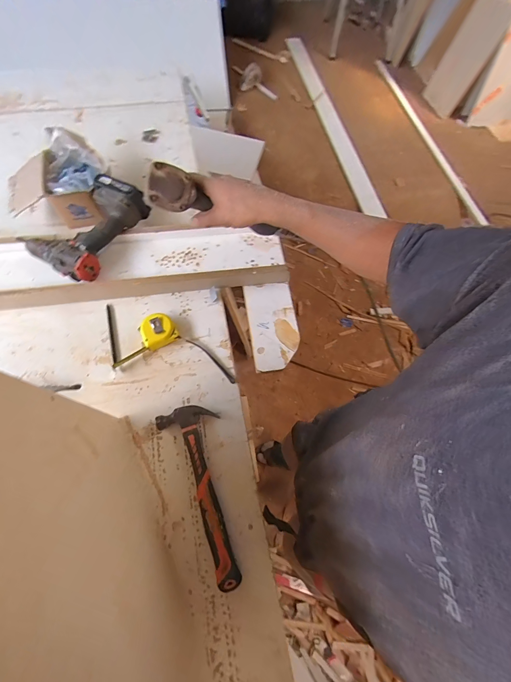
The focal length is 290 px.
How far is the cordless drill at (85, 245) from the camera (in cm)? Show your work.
Edge pixels: (124, 182), (52, 268)
Physical span across the line of sight ≈ 24.2 cm
Apparent span = √((124 − 52)² + (268 − 182)²) = 112 px
Distance from the camera = focal length × physical span ÷ apparent span = 290 × 24.2 ÷ 112 = 62.7 cm
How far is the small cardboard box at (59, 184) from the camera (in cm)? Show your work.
Edge pixels: (68, 130), (68, 228)
Physical span across the line of sight ≈ 22.7 cm
Apparent span = 228 − 130 = 98 px
Distance from the camera = focal length × physical span ÷ apparent span = 290 × 22.7 ÷ 98 = 67.2 cm
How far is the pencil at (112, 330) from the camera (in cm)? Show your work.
Edge pixels: (109, 304), (115, 363)
Physical span across the line of sight ≈ 12.1 cm
Apparent span = √((115 − 109)² + (363 − 304)²) = 59 px
Distance from the camera = focal length × physical span ÷ apparent span = 290 × 12.1 ÷ 59 = 59.5 cm
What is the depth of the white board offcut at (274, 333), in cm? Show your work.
Edge pixels: (266, 284), (280, 370)
Physical span across the line of sight ≈ 18.7 cm
Apparent span = √((280 − 266)² + (370 − 284)²) = 87 px
Distance from the camera = focal length × physical span ÷ apparent span = 290 × 18.7 ÷ 87 = 62.3 cm
